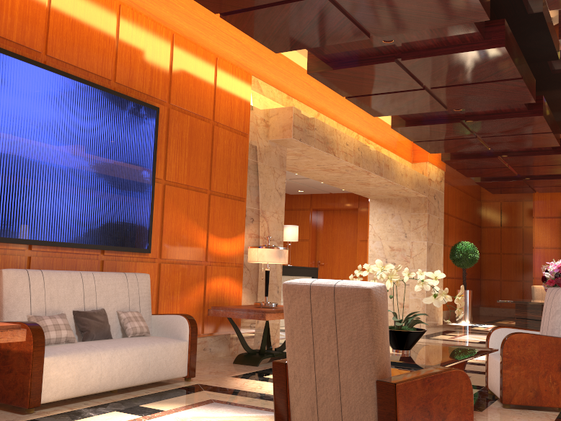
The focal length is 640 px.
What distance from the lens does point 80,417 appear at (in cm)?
413

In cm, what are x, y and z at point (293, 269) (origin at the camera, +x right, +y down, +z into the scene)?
(24, 112, 1224)

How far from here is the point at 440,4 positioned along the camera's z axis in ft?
17.6

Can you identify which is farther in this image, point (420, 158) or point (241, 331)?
point (420, 158)

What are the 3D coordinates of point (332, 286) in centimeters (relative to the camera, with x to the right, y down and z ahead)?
(22, 33, 275)

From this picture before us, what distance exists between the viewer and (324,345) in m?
2.79

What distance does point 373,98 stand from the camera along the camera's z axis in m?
8.24

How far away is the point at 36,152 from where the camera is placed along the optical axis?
5.02m

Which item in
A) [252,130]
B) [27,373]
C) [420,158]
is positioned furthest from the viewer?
[420,158]

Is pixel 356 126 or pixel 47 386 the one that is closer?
pixel 47 386

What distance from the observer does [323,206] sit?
639 inches

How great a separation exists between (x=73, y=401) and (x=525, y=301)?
21.0 ft

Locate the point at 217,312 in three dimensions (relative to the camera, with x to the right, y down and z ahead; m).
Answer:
(-0.67, 1.09, 6.79)

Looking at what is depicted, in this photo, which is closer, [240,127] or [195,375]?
[195,375]

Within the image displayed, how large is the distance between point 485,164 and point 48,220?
9.49 meters

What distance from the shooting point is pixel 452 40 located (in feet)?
21.1

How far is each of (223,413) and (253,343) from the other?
11.8 feet

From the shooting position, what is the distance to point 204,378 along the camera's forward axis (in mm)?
5838

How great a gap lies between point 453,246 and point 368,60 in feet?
30.7

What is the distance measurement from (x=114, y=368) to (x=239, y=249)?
3099mm

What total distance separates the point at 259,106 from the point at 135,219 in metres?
2.87

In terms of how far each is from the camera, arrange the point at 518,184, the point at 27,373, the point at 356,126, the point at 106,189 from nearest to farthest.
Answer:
the point at 27,373
the point at 106,189
the point at 356,126
the point at 518,184

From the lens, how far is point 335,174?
1101cm
